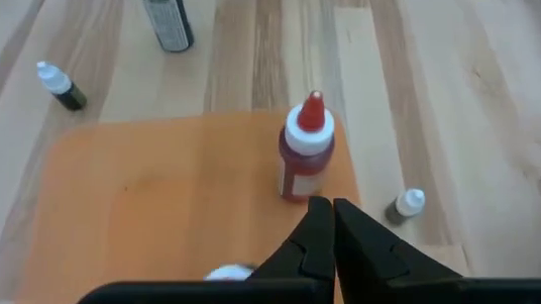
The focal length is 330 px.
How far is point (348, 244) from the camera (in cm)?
8.1
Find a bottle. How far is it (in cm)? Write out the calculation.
Position in the image: (177, 28)
Edge pixels: (148, 13), (182, 3)
Apparent size = sqrt((182 - 148)**2 + (13 - 3)**2) = 35 px
Actual size ~ 3.1 cm
Depth = focal length * actual size / apparent size = 330 * 3.1 / 35 = 29.2 cm
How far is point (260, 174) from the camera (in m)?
0.274
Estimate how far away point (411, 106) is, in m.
0.318
